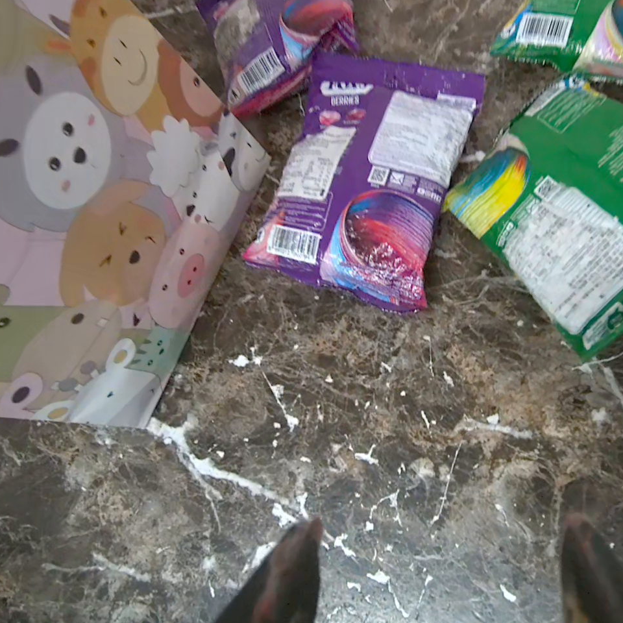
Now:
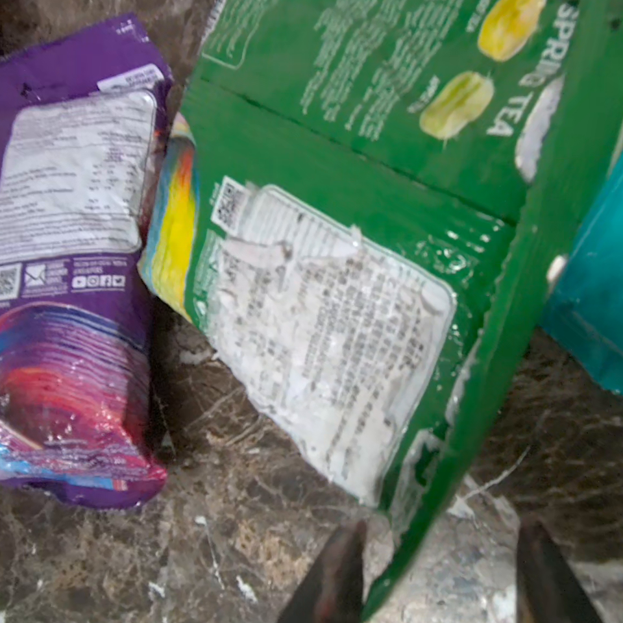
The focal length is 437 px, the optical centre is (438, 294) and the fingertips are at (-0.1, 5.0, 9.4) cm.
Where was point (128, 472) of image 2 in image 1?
[407, 295]
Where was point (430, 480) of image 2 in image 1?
[614, 323]
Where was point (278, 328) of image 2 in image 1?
[558, 245]
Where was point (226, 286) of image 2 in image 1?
[534, 220]
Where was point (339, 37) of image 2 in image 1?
[622, 144]
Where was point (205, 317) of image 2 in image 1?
[509, 231]
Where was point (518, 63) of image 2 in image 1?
out of view
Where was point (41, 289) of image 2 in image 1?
[399, 186]
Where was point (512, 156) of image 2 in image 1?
out of view
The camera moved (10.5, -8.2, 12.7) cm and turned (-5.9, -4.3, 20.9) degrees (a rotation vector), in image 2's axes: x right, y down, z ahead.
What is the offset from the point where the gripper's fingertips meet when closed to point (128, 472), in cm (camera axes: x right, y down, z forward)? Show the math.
Same point in image 1: (407, 295)
Lens distortion: small
Without the rotation = (407, 295) rotated by (5.9, 4.3, -20.9) degrees = (433, 256)
Parallax in x = 433 - 128 = 305 px
Pixels from centre = 433 - 438 = -5 px
Depth = (focal length * move right - pixels from centre * move ahead) / parallax = (437 * 10.5 - (-5) * 12.7) / 305 = (4588.5 - (-63.5)) / 305 = 4652 / 305 = 15.3 cm
Right of the camera ~ -10.9 cm
Down from the camera ~ 5.8 cm
From the fingertips = (right, down, depth) - fingertips = (-10.9, 5.8, 15.3) - (-0.1, 5.0, 9.4) = (-10.8, 0.8, 5.9) cm
Would the fingertips close on that exact spot? no
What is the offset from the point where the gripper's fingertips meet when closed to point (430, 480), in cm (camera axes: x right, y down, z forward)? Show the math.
Same point in image 1: (614, 323)
Lens distortion: small
Without the rotation = (614, 323) rotated by (5.9, 4.3, -20.9) degrees = (644, 206)
Parallax in y = 206 - 480 = -274 px
Pixels from centre = 206 - 294 = -88 px
Depth = (focal length * move down - pixels from centre * move ahead) / parallax = (437 * (-8.2) - (-88) * 12.7) / (-274) = (-3583.4 - (-1117.6)) / (-274) = -2465.8 / (-274) = 9.0 cm
Right of the camera ~ -0.2 cm
Down from the camera ~ 3.6 cm
From the fingertips = (right, down, depth) - fingertips = (-0.2, 3.6, 9.0) - (-0.1, 5.0, 9.4) = (-0.1, -1.4, -0.4) cm
Would the fingertips close on that exact spot? maybe
